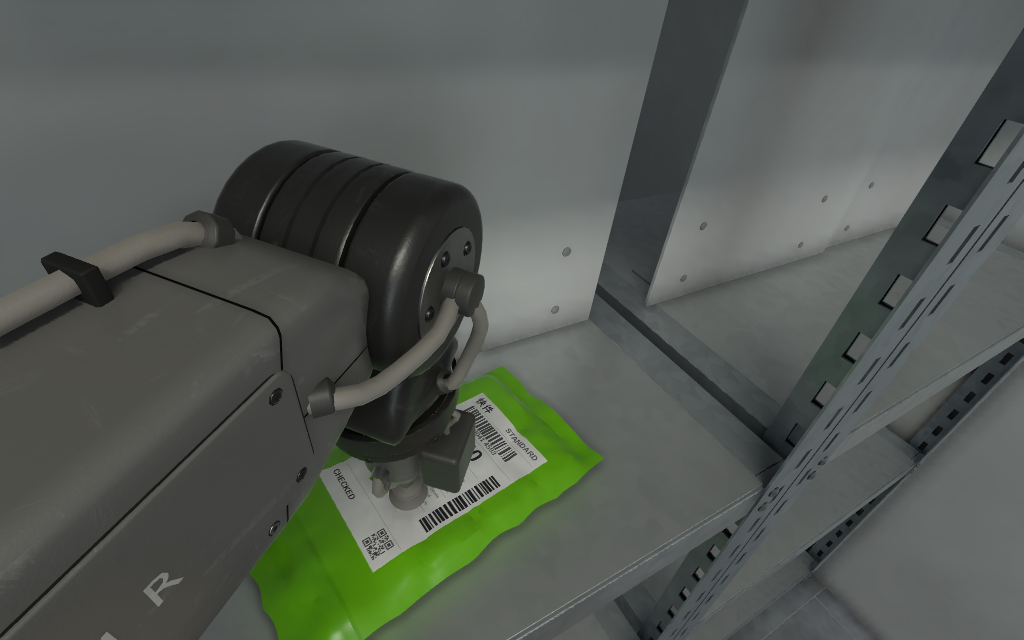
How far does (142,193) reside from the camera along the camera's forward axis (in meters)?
0.282

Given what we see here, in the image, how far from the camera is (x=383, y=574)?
1.017ft

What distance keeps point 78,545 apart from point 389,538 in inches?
10.55

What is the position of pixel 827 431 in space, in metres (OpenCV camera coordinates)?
(0.248, 0.088, 0.397)

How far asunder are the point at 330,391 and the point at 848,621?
1.654 meters

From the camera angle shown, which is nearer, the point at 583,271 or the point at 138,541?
the point at 138,541

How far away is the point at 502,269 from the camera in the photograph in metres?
0.457

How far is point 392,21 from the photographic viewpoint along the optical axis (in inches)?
11.62

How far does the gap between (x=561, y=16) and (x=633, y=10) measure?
0.064m

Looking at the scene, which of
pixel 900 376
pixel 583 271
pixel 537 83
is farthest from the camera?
pixel 900 376

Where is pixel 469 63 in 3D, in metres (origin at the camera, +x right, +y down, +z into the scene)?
(-0.028, -0.169, 0.333)

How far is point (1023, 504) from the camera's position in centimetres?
94.7

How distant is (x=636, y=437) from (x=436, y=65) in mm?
332

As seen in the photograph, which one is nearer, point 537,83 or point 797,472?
point 537,83

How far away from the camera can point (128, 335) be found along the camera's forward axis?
102 mm

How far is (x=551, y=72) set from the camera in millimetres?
367

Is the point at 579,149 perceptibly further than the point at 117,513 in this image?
Yes

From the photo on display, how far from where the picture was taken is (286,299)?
0.380 feet

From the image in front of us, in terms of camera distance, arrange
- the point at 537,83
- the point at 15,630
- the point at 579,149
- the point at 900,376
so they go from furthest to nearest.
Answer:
the point at 900,376, the point at 579,149, the point at 537,83, the point at 15,630

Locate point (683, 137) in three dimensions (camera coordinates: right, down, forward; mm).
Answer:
(479, -510, 1407)

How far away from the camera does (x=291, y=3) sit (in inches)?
10.48

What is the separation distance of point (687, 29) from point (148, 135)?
1.400 metres
